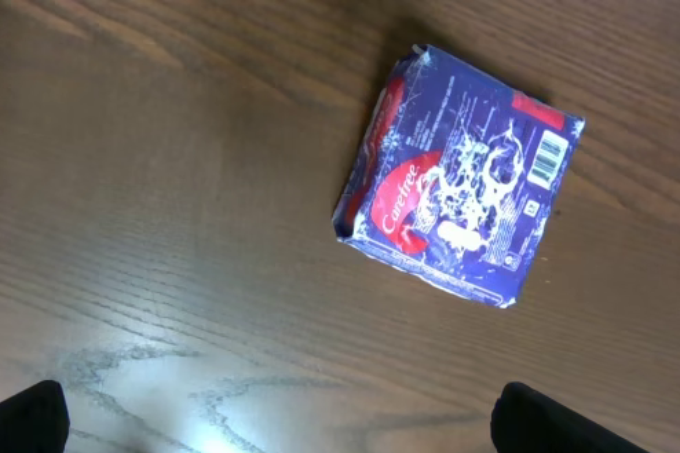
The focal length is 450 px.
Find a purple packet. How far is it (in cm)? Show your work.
Pixel: (445, 205)
Endpoints: (417, 276), (495, 80)
Apparent size = sqrt((495 - 417)^2 + (276 - 80)^2) = 211 px
Physical size: about 12.5 cm
Distance from the camera = focal length * physical size / apparent size = 450 * 12.5 / 211 = 26.7 cm
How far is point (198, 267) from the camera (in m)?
0.307
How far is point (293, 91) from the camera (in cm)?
30.3
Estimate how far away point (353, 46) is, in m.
0.304
